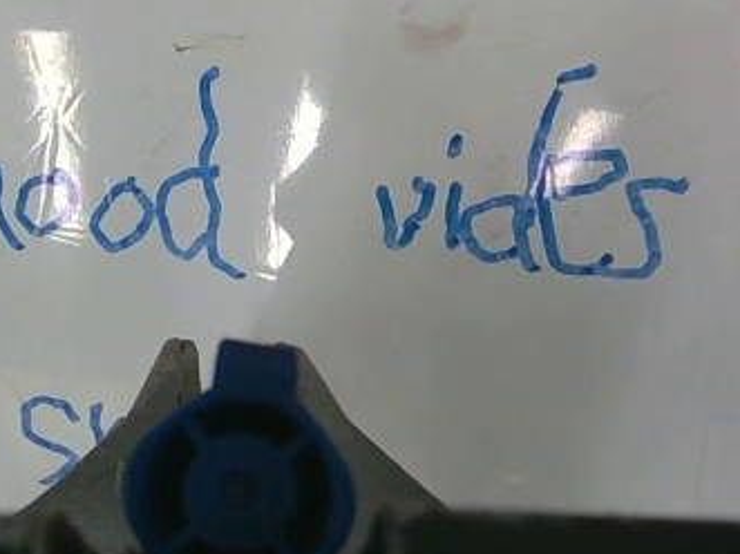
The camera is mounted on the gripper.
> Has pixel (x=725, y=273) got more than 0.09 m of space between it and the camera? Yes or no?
yes
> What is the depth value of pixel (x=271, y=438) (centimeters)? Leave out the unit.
7.2
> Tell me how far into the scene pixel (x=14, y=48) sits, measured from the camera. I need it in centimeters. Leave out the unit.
18.8
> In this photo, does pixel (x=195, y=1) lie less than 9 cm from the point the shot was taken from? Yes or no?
no
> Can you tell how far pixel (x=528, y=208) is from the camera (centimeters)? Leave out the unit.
19.3
